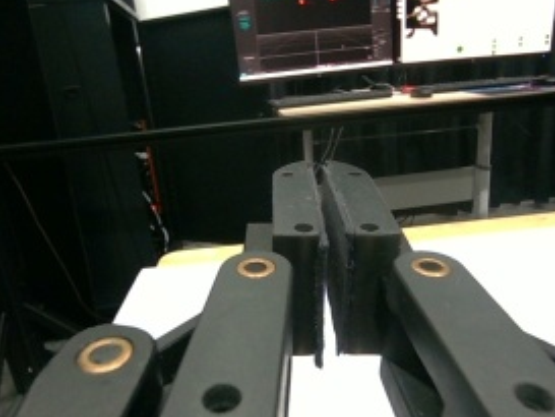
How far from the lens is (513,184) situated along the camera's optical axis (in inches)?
104.34

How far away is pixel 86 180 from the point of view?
1.601m

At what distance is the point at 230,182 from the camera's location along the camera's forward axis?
2144 millimetres

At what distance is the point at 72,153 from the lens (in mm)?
1218

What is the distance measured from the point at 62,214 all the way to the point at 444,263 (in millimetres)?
1521

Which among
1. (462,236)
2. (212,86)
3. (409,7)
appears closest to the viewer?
(462,236)

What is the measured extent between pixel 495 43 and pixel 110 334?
83.43 inches

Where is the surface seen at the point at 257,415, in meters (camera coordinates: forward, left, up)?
(0.049, 0.002, -0.023)

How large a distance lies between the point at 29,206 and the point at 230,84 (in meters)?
1.068

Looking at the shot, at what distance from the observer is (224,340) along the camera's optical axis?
0.060 m

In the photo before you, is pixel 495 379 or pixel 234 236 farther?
pixel 234 236

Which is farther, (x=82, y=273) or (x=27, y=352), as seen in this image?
(x=82, y=273)

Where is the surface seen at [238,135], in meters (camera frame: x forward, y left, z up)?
(1.247, 0.108, 0.204)

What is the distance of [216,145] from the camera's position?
6.842ft

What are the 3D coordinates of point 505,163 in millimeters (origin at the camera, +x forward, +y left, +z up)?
(2624, -1366, 268)

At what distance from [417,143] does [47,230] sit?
1.895 meters

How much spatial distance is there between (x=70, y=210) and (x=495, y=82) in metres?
1.617

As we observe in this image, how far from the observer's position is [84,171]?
160.2 cm

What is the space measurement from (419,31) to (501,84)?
403 mm

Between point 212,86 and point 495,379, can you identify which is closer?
point 495,379

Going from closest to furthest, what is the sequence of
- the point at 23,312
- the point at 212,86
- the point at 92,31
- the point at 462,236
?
1. the point at 462,236
2. the point at 23,312
3. the point at 92,31
4. the point at 212,86

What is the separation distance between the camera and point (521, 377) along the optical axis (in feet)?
0.172

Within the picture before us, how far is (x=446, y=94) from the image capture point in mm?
1679
